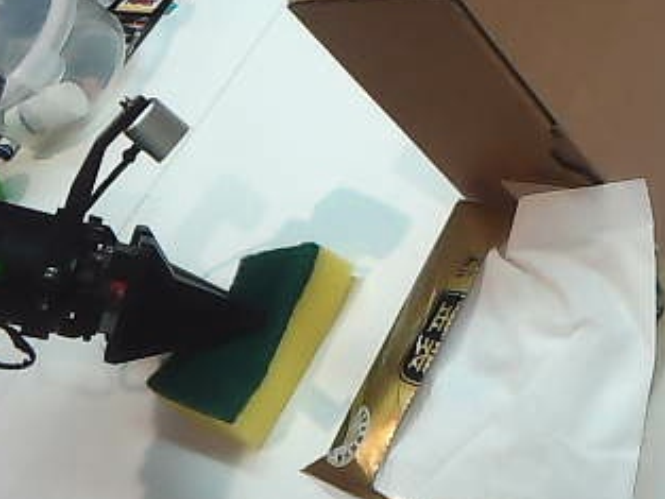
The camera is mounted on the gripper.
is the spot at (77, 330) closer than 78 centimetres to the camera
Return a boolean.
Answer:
true
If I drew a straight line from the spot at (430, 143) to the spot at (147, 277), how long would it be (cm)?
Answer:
16.9
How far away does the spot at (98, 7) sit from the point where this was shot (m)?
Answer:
0.901
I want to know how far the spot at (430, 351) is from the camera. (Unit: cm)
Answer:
36.6
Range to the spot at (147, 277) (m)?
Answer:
0.492
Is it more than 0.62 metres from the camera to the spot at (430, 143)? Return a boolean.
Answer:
false
